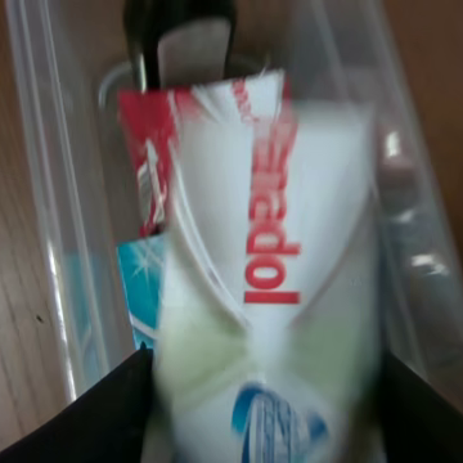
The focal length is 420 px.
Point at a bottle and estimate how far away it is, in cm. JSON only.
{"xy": [179, 30], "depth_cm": 18.2}
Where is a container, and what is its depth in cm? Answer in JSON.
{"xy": [315, 37], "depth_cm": 27.5}
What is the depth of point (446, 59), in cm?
29.4
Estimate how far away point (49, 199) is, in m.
0.222
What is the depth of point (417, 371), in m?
0.245
